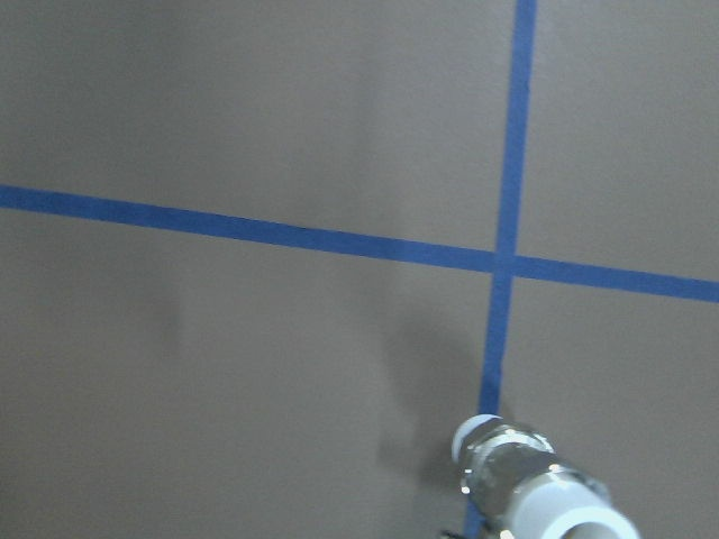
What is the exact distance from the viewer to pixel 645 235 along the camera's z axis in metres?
0.270

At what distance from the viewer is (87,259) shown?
0.816 ft

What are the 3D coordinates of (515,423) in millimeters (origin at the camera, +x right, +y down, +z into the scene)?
(79, 77, 265)

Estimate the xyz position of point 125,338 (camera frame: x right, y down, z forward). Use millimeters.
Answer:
(-113, 32, 251)

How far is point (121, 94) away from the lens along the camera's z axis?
24.9 cm

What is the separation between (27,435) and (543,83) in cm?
30.7

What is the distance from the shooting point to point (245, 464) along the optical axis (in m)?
0.256

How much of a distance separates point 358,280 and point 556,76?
144 mm

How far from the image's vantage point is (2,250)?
0.806ft

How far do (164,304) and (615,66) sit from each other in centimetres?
25.6

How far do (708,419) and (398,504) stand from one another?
0.170m

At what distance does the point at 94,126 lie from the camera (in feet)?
0.813

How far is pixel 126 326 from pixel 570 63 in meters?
0.257

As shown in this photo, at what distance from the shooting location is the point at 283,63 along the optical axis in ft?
0.833

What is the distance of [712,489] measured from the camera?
27.5cm

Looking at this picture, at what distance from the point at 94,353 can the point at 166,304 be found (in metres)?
0.041

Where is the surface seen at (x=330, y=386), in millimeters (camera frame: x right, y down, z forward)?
(-14, 57, 259)

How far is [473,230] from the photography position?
263 mm
